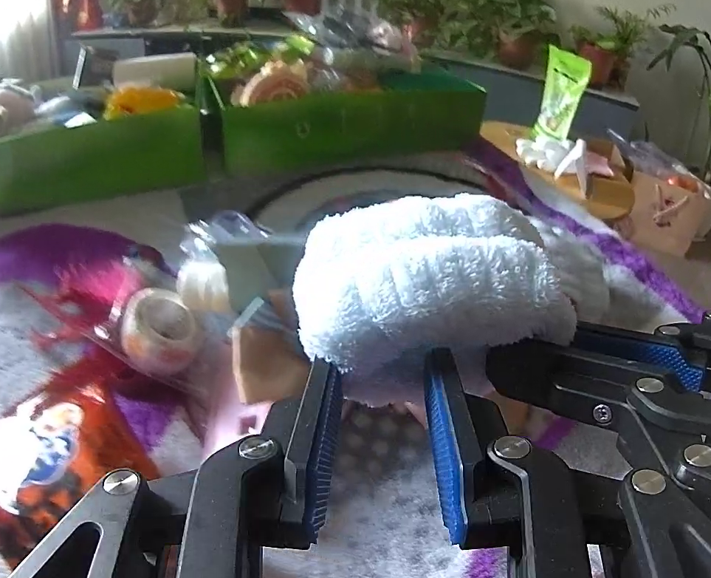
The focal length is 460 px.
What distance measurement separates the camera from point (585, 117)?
51.46 inches

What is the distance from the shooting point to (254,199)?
361mm

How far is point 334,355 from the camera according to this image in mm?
115

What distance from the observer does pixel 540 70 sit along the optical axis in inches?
52.20

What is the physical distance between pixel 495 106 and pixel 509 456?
154.0cm

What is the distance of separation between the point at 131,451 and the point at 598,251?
347 mm

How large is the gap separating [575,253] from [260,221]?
0.732 ft

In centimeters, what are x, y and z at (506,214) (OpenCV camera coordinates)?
(4.7, -2.3, 13.5)

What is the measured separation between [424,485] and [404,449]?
0.068 ft

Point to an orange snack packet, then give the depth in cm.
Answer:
(21, 456), 14.4 cm

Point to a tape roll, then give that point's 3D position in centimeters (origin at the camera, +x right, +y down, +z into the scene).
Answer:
(161, 330), at (-9.4, 2.2, 20.7)

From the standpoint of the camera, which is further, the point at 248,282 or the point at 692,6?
the point at 692,6

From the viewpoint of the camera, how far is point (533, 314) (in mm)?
113

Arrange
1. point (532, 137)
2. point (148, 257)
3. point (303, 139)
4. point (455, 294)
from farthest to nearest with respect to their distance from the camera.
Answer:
point (532, 137) > point (303, 139) > point (148, 257) > point (455, 294)

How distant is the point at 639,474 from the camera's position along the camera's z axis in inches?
2.53

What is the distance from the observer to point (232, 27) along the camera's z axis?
63.50 inches

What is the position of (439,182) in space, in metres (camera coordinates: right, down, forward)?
(0.076, -0.096, 0.402)

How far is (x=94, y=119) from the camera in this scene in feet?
1.174

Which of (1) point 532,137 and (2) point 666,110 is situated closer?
(1) point 532,137
